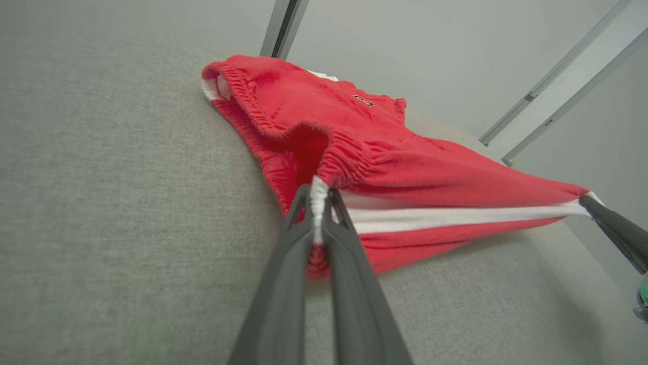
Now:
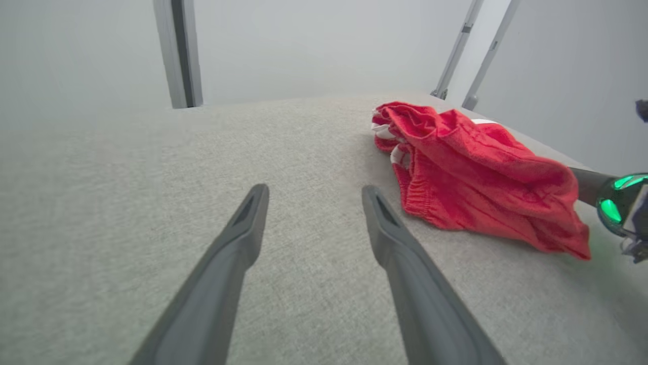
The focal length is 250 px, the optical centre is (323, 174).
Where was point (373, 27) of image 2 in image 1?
[451, 62]
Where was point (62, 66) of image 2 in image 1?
out of view
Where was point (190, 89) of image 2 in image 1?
[278, 50]
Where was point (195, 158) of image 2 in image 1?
hidden
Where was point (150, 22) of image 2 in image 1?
out of view
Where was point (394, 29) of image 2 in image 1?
[467, 71]
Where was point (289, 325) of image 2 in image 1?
hidden
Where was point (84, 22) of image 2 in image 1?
out of view
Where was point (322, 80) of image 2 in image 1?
[387, 89]
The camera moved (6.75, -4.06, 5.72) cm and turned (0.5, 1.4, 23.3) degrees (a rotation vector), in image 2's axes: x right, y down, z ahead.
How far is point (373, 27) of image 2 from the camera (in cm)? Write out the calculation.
In image 1: (451, 62)
Lens distortion: small
Corrected for the turn = (451, 62) rotated by (-0.5, -1.4, -23.3) degrees = (390, 26)
Shift in x = 390 − 373 = 17 px
Pixels from centre = 390 − 323 = 67 px
Depth = (focal length × move right − pixels from centre × move ahead) ÷ shift = (250 × 6.75 − 67 × 5.72) ÷ 17 = (1687.5 − 383.24) ÷ 17 = 1304.26 ÷ 17 = 76.7 cm
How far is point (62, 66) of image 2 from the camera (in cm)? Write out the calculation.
In image 1: out of view, so can't triangulate
Estimated depth ≈ 42.3 cm
